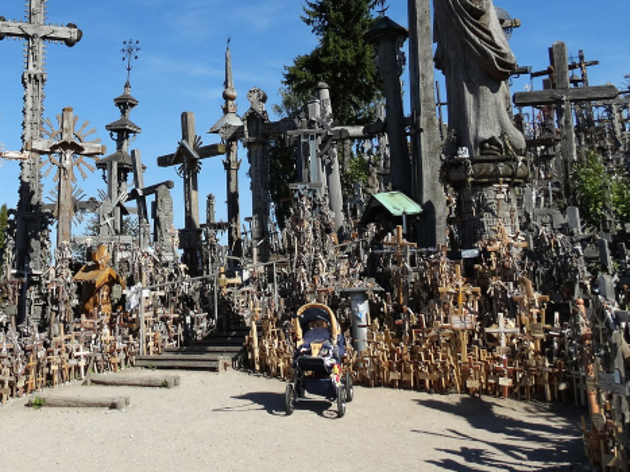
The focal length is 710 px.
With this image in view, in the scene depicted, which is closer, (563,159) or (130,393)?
(130,393)

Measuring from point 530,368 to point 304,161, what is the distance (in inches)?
315

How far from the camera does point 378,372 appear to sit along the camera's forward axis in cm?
1226

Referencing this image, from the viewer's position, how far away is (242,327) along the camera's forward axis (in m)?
15.8

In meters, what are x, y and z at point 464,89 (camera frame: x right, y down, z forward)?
(3.36, -3.36, 17.04)

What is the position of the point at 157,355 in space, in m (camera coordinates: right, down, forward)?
(-3.29, 2.51, 14.55)

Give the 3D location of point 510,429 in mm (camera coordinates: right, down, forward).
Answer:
(2418, 2440, 9454)

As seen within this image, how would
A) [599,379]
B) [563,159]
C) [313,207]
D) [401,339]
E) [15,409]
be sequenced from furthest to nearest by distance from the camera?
[563,159] → [313,207] → [401,339] → [15,409] → [599,379]

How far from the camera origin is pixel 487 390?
11.4 m

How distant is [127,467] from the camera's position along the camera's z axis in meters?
7.54

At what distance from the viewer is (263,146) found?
63.8 ft

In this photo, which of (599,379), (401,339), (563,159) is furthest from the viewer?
(563,159)

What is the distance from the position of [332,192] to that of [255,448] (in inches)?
411

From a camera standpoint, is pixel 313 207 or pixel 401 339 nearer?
pixel 401 339

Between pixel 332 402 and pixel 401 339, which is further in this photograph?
pixel 401 339

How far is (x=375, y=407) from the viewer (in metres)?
10.7

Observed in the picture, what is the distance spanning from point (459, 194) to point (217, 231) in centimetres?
640

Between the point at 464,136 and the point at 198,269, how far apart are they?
7636 millimetres

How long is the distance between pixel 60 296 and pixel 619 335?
33.4 feet

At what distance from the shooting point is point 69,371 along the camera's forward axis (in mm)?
12680

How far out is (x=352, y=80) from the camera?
28322 millimetres

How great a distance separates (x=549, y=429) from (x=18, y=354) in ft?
26.3

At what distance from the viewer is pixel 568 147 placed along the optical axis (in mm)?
22092
